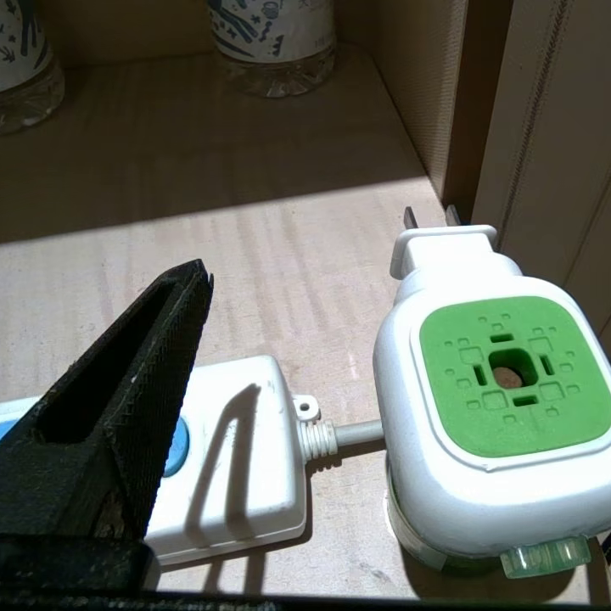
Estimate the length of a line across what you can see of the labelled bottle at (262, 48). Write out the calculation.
True span ≈ 6.6 cm
Endpoints: (217, 48), (334, 48)
Span in pixels = 334 - 217 = 117 px
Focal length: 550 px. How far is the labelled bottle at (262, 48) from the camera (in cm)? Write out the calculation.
Distance = focal length × true span / span in pixels = 550 × 6.6 / 117 = 31.0 cm
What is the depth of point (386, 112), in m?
0.315
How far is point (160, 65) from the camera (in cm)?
34.5
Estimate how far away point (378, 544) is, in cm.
17.4
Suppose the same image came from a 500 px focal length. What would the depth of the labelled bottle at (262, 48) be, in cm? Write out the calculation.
Distance = focal length × true span / span in pixels = 500 × 6.6 / 117 = 28.2 cm
